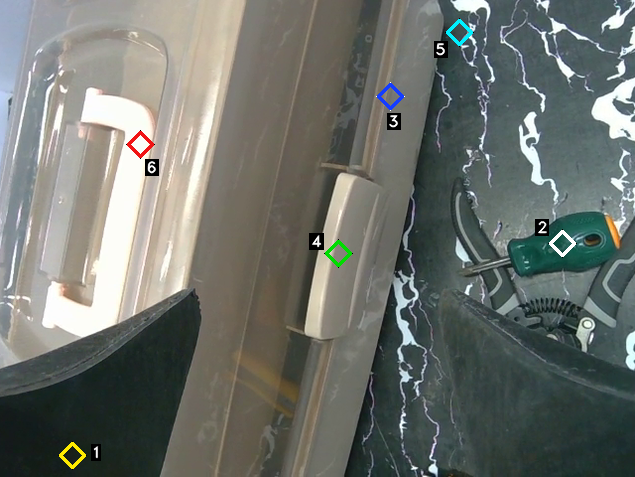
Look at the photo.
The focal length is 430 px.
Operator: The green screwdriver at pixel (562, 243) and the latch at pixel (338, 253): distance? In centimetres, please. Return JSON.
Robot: {"result_cm": 14.0}
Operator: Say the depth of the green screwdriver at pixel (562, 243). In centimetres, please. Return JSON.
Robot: {"result_cm": 25.5}
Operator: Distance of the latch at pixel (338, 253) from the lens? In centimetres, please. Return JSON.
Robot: {"result_cm": 22.3}
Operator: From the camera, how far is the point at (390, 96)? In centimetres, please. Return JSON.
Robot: {"result_cm": 24.8}
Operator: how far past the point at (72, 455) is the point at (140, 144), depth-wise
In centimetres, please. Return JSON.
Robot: {"result_cm": 11.6}
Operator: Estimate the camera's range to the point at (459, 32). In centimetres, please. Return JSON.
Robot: {"result_cm": 33.4}
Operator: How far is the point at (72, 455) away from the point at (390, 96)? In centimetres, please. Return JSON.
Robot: {"result_cm": 22.7}
